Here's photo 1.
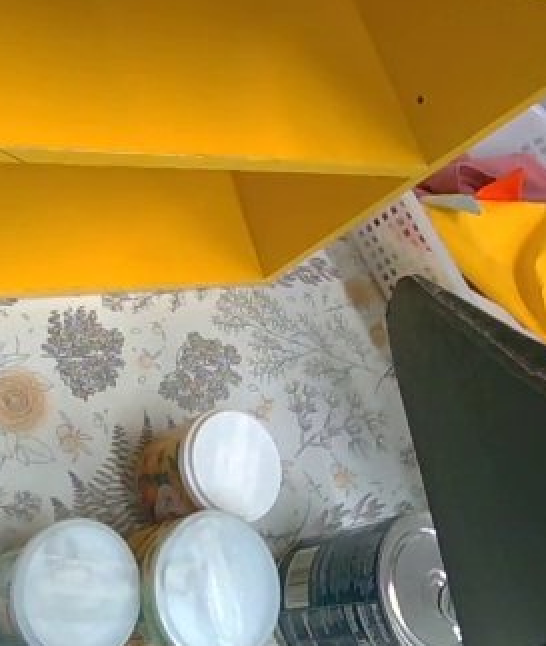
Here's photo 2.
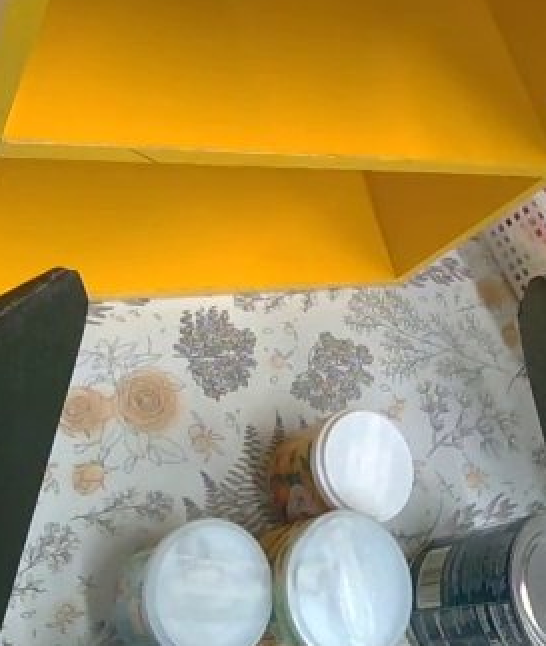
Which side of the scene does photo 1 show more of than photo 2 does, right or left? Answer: right
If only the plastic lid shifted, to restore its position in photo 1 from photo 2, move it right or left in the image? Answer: left
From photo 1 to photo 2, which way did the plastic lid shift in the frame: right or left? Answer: right
